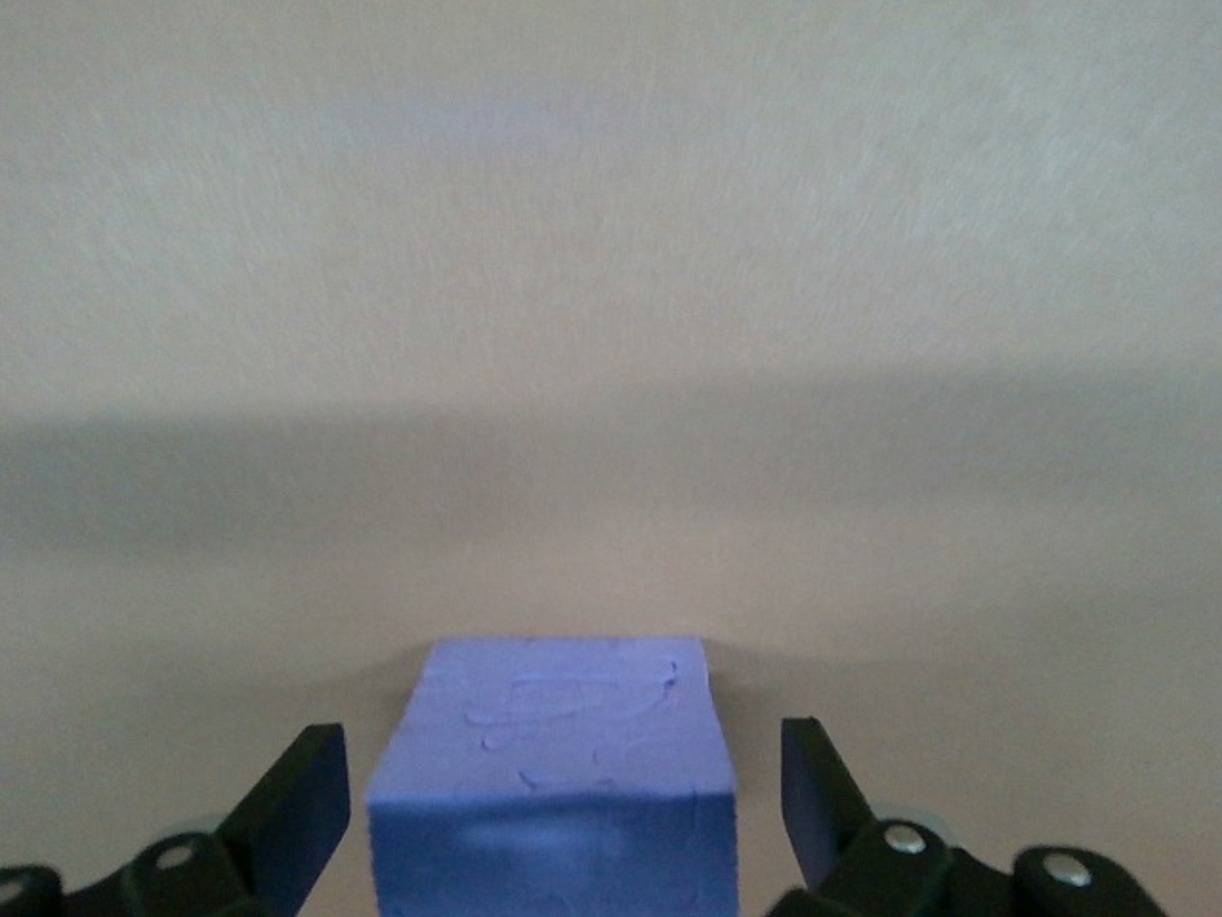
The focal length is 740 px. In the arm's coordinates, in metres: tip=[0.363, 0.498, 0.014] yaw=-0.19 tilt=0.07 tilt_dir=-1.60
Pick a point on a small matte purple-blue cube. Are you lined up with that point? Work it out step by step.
Small matte purple-blue cube: at (550, 774)
Going straight down, the gripper lands at: (567, 730)
Error right in the image: about -0.001 m
Error up in the image: about 0.015 m, ignoring height (the point only appears below the landing spot because of the viewpoint)
Image right, in the arm's axes = (cos(yaw), sin(yaw)) = (cos(-0.19), sin(-0.19)) = (0.982, -0.189)
Image up, in the arm's axes = (-sin(yaw), cos(yaw)) = (0.189, 0.982)
Move = error right * image right + error up * image up = -0.001 * (0.982, -0.189) + 0.015 * (0.189, 0.982) = (0.002, 0.015) m
Target = tip + move = (0.363, 0.498) + (0.002, 0.015) = (0.365, 0.513) m
Distance to move = sqrt(0.002^2 + 0.015^2) = 0.015 m
Lined up (within 0.02 m)? 0.015 < 0.02, so yes
